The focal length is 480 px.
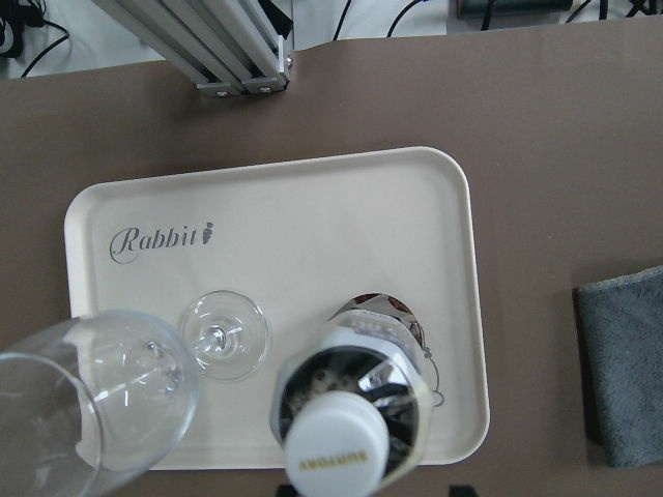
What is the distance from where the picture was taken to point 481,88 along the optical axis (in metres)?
0.34

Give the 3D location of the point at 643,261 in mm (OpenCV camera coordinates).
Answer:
(209, 10, 322)

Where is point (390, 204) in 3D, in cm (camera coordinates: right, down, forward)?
(4.1, -3.1, 34.7)

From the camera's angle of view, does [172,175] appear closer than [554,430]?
No

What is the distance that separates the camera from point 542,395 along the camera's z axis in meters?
0.33

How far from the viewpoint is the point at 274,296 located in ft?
1.18

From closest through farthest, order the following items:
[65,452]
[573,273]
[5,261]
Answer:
1. [65,452]
2. [573,273]
3. [5,261]

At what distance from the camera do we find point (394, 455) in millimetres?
165

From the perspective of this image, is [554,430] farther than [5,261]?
No

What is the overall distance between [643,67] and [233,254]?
1.035 ft

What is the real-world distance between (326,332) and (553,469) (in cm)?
24.3

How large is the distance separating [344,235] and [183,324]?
0.467 ft

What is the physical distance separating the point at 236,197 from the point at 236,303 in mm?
81

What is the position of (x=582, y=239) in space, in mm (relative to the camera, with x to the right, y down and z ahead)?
(171, -5, 328)

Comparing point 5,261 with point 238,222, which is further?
point 5,261

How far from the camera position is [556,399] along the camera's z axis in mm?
331

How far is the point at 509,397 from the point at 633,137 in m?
0.20

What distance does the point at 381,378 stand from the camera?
16.7 centimetres

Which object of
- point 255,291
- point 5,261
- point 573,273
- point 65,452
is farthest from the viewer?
point 5,261

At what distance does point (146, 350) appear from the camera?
0.21 meters

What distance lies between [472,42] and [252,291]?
24.1cm

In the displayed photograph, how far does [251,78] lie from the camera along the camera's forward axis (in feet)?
1.11

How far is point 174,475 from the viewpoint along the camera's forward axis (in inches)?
14.73
